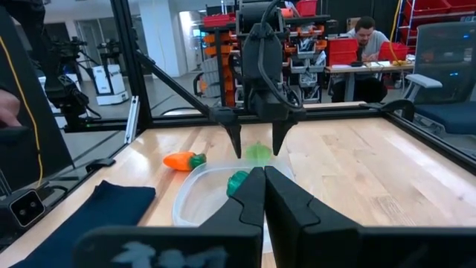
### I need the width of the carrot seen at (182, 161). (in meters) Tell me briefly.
Around 0.039 meters across.

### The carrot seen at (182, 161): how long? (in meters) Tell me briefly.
I'd say 0.094 meters.

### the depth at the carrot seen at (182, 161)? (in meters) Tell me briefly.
0.502 meters from the camera.

